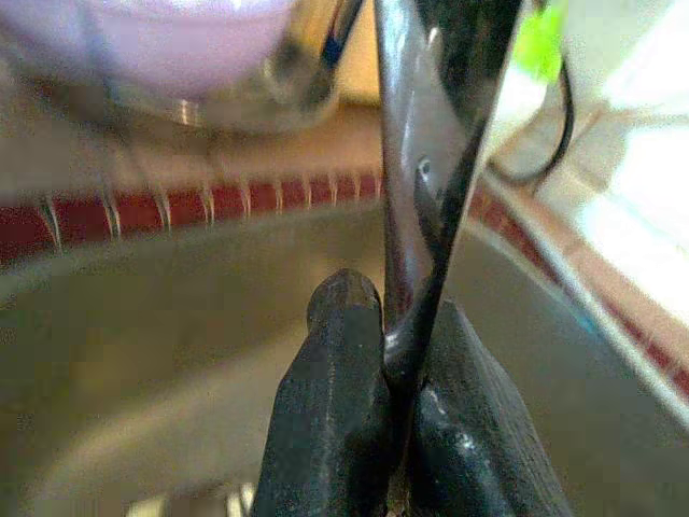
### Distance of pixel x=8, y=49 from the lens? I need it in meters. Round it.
Close to 0.16m.

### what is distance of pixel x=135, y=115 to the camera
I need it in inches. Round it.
Roughly 7in from the viewpoint.

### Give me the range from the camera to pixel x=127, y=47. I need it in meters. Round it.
Looks like 0.15m.

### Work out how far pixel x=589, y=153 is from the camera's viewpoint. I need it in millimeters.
Around 332mm.

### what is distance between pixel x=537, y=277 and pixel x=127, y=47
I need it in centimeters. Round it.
It comes to 26cm.

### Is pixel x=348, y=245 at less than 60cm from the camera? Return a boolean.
True

